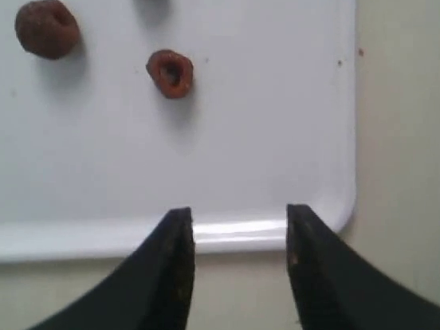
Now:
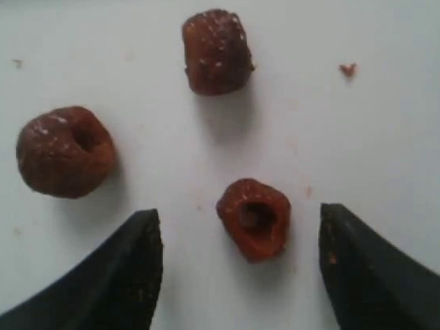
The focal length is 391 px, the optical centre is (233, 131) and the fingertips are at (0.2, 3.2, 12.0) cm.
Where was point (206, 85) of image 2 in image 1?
out of view
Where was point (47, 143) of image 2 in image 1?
[36, 18]
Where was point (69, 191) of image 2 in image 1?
[50, 54]
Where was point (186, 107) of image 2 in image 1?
[125, 1]
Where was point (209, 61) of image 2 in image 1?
out of view
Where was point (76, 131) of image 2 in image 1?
[54, 13]
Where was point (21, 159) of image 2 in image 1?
[18, 28]
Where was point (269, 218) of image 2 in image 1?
[179, 72]
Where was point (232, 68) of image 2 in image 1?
out of view
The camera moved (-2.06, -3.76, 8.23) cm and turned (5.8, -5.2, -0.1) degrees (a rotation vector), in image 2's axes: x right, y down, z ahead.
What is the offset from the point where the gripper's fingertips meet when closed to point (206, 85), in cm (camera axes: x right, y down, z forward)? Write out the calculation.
Match in image 1: out of view, so can't triangulate
Estimated depth ~ 11.6 cm
Right of the camera = (x - centre x) * depth / focal length = (206 - 233) * 11.6 / 391 = -0.8 cm
Down from the camera = (y - centre y) * depth / focal length = (85 - 131) * 11.6 / 391 = -1.4 cm
From the fingertips = (right, down, depth) - fingertips = (-0.8, -1.4, 11.6) - (0.2, 3.2, 12.0) = (-1.0, -4.6, -0.4) cm
Between the fingers? no
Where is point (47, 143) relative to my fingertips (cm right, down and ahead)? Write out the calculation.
Match in image 1: (36, 18)
Lens distortion: small
With the camera's turn undone = (36, 18) rotated by (-5.8, 5.2, 0.1) degrees = (83, 63)
Disparity in y = 63 - 143 = -80 px
Pixels from centre = 63 - 131 = -68 px
Depth = (focal length * move down - pixels from centre * move ahead) / disparity = (391 * (-3.76) - (-68) * 8.23) / (-80) = (-1470.16 - (-559.64)) / (-80) = -910.52 / (-80) = 11.4 cm
Right of the camera = (x - centre x) * depth / focal length = (47 - 233) * 11.4 / 391 = -5.4 cm
Down from the camera = (y - centre y) * depth / focal length = (143 - 131) * 11.4 / 391 = 0.3 cm
From the fingertips = (right, down, depth) - fingertips = (-5.4, 0.3, 11.4) - (0.2, 3.2, 12.0) = (-5.6, -2.9, -0.6) cm
Between the fingers? no
